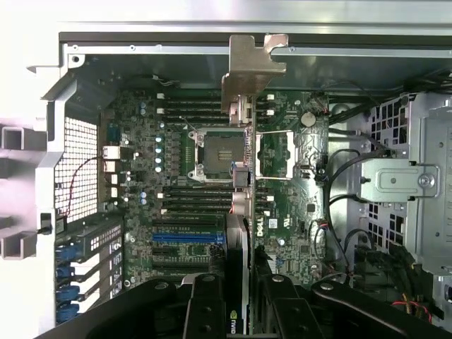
Prompt: After mirroring the image left-to-right, would the silver bracket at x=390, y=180 sit to the left or right of the CPU socket?
Response: left

Prompt: Should the camera pan left to bring the silver bracket to the centre of the shot?
Response: no

